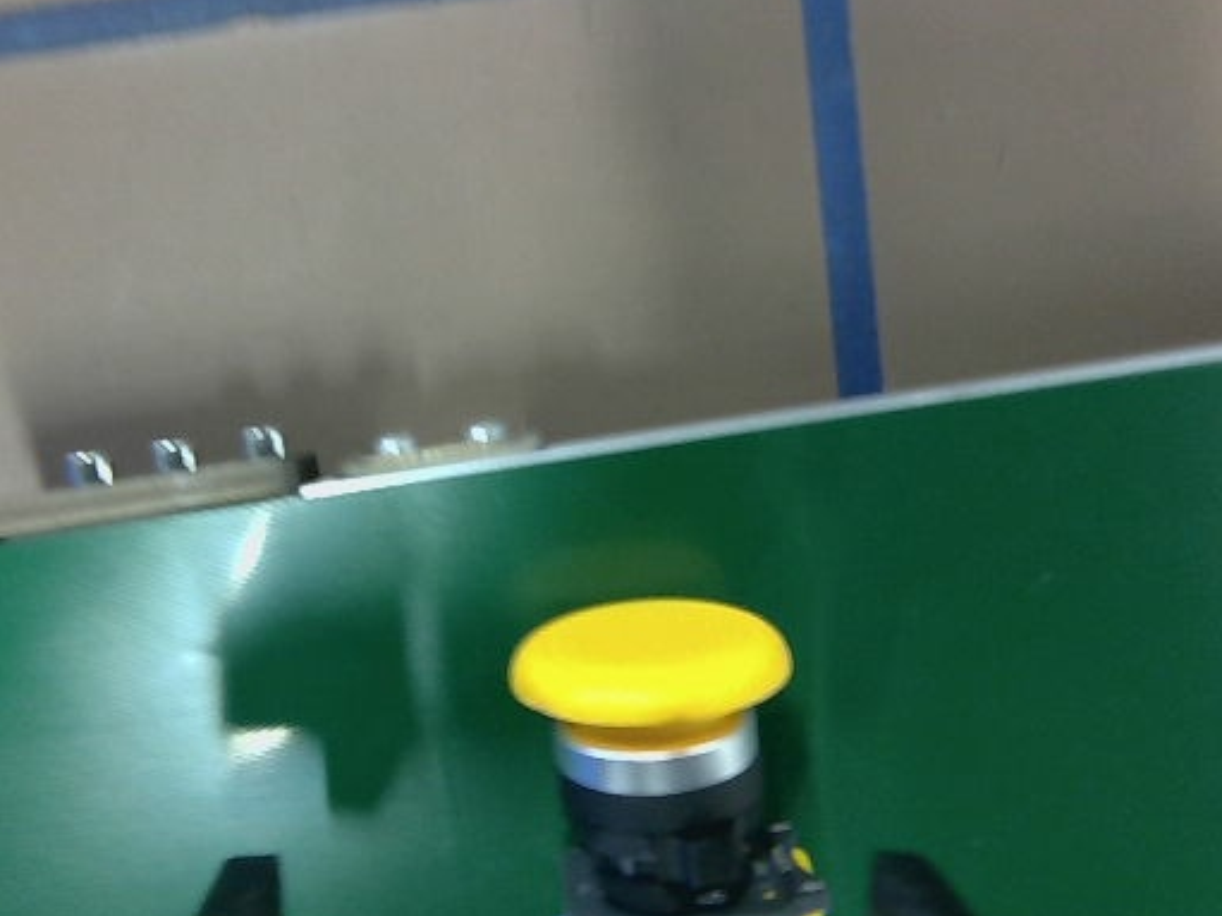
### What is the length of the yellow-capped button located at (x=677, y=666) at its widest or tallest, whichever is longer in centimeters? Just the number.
4.3

